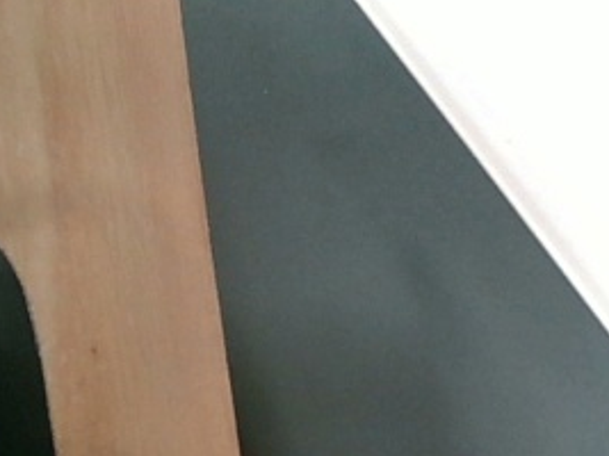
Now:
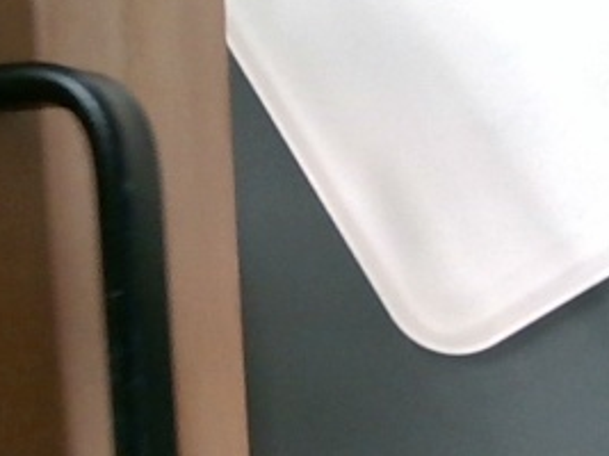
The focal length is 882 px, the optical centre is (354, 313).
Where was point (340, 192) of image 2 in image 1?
[578, 255]
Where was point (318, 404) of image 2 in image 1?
out of view
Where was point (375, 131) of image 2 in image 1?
out of view
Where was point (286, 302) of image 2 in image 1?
[518, 387]
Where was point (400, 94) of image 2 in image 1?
out of view
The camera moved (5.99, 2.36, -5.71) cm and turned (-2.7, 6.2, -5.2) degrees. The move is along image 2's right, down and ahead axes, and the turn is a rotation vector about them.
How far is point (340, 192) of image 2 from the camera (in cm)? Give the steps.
Match in image 1: (578, 255)
Lens distortion: small
Corrected for the turn = (578, 255) rotated by (2.7, -6.2, 5.2) degrees = (486, 231)
Disparity in x = 486 − 340 = 146 px
Pixels from centre = 486 − 354 = 132 px
Depth = (focal length × move right − pixels from centre × move ahead) / disparity = (882 × 5.99 − 132 × (-5.71)) / 146 = (5283.18 − (-753.72)) / 146 = 6036.9 / 146 = 41.3 cm
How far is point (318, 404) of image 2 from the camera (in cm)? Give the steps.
Match in image 1: out of view, so can't triangulate
Depth ≈ 43.6 cm
